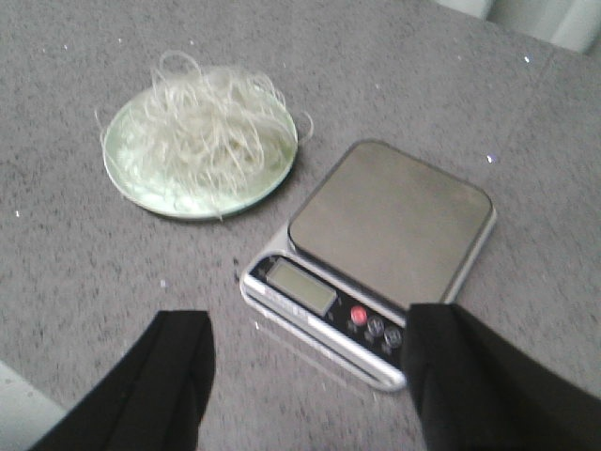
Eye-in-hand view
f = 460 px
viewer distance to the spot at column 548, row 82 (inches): 21.7
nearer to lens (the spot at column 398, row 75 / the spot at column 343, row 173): spot at column 343, row 173
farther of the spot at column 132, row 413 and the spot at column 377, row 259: spot at column 377, row 259
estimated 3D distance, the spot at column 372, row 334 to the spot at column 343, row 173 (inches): 5.6
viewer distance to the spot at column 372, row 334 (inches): 13.6
